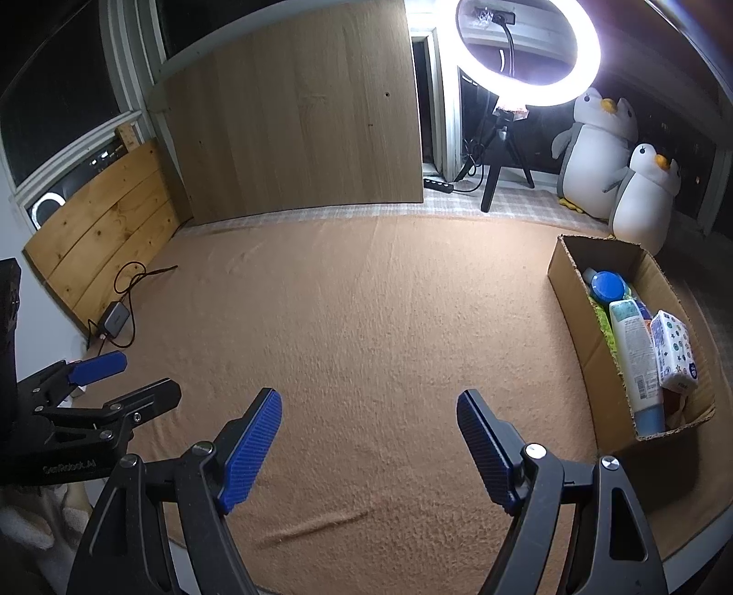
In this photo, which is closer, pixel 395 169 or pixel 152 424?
pixel 152 424

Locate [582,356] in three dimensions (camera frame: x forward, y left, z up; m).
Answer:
(0.235, -0.227, -0.041)

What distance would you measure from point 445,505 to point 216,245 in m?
0.57

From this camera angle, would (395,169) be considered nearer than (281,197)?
Yes

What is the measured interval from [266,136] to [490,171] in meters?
0.42

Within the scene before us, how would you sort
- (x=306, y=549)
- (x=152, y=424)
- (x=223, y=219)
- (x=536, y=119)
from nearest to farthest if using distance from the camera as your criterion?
(x=306, y=549) → (x=152, y=424) → (x=536, y=119) → (x=223, y=219)

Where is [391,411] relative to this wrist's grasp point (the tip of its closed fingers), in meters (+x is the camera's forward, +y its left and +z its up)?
(0.120, -0.021, -0.050)

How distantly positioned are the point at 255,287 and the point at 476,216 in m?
0.37

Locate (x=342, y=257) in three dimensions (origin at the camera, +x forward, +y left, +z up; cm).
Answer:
(40.4, 3.6, 8.7)

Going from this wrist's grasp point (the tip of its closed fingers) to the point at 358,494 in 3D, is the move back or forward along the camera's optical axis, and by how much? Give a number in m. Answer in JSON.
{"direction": "forward", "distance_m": 0.074}

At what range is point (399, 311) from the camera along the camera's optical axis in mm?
325

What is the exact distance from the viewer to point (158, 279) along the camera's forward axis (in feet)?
1.55

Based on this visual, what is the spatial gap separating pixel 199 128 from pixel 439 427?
70.1cm

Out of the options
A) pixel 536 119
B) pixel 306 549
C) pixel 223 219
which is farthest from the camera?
pixel 223 219

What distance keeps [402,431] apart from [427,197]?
0.43m

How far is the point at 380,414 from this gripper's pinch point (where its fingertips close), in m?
0.13

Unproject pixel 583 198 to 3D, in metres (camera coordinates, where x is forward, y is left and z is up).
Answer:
(0.395, -0.421, 0.232)

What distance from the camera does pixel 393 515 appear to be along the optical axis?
0.19 m

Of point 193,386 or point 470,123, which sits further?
point 470,123

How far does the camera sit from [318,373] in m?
0.29

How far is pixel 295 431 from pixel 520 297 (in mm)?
296

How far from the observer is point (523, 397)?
0.23 m

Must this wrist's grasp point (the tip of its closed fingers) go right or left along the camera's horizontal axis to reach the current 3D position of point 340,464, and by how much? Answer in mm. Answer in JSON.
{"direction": "left", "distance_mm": 25}

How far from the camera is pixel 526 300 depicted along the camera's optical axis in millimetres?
306

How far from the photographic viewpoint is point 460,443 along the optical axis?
0.719 ft

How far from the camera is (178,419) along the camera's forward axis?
0.875 feet

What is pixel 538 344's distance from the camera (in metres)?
0.27
